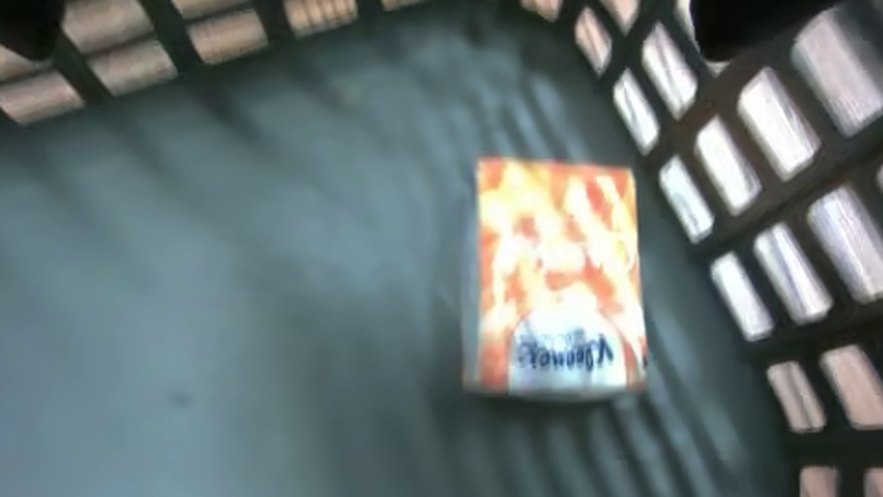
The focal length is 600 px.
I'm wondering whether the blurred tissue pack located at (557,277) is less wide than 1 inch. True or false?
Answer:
false
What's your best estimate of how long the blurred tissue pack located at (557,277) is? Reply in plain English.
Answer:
Around 3.0 inches, longest side.
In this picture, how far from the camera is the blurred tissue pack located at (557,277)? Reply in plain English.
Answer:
7.4 inches.
